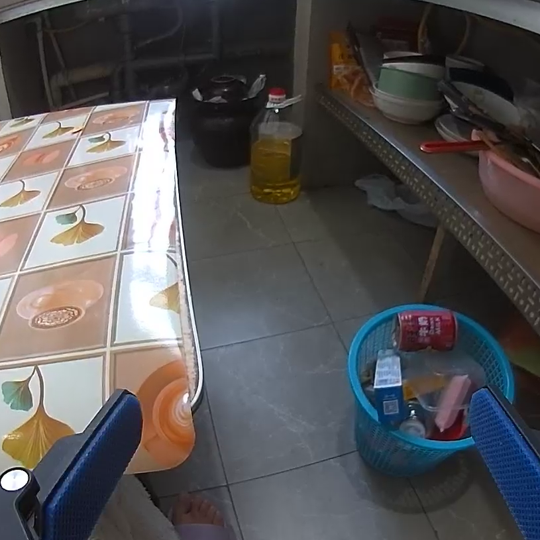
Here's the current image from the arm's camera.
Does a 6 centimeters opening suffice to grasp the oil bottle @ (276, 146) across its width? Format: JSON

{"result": false}

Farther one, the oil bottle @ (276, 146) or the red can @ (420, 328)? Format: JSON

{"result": "oil bottle"}

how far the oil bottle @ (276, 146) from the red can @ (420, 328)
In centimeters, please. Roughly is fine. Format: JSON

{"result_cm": 77}

